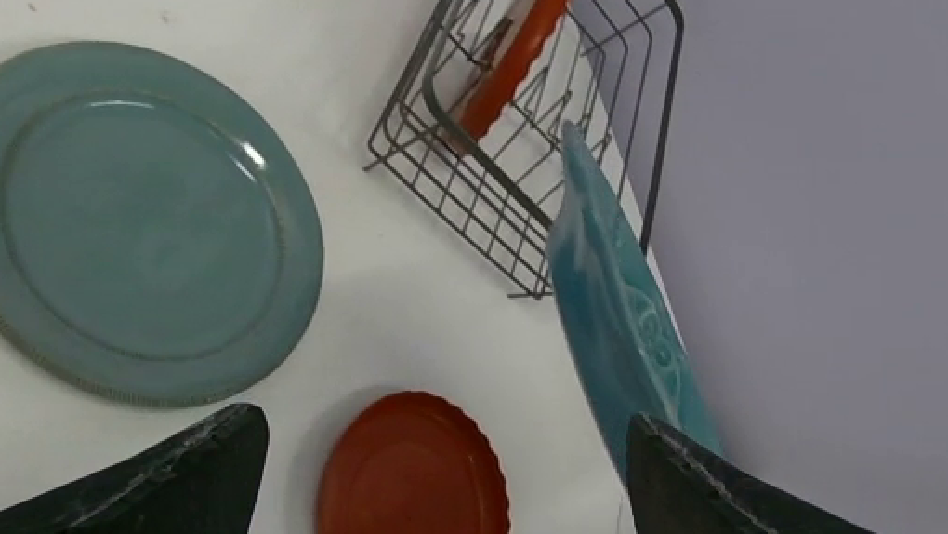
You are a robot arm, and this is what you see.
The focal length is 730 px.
Query: Does the scalloped teal plate at (129, 224) appear somewhere other than left of the photo's centre?
Result: no
Query: Compared with panning left, does panning the camera right carry more or less chance of the scalloped teal plate at (129, 224) blocking the middle of the view?
Result: less
